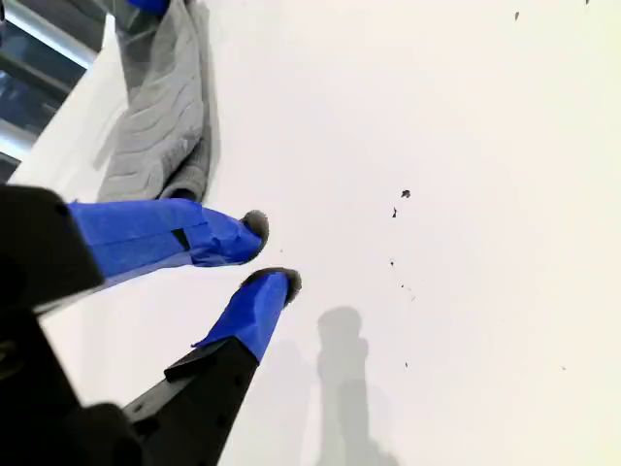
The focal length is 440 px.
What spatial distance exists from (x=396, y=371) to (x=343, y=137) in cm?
9.6

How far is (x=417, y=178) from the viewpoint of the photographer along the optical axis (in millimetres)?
156

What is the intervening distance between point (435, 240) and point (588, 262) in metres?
0.04

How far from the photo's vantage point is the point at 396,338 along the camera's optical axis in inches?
5.67

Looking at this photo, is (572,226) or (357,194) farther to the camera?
(357,194)

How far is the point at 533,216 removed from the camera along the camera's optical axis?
0.419ft

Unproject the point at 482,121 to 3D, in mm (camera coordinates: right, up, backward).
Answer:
(56, 37, -146)

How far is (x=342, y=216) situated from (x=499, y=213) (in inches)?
2.32

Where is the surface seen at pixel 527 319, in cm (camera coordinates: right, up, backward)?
(5.9, -2.4, -12.1)

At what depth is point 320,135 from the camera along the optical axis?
0.19 meters

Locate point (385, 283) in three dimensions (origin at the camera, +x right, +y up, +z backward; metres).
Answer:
(0.025, -0.018, -0.152)

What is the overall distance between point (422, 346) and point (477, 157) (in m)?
0.06

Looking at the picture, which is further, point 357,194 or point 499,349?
point 357,194

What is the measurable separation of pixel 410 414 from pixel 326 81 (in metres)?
0.14

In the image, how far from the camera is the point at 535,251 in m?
0.12

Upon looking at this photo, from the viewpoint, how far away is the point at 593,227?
4.61 inches

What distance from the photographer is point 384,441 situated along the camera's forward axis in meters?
0.14

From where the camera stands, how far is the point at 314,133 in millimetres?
195

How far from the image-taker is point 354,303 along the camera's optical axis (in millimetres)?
157

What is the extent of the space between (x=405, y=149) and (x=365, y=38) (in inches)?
2.45
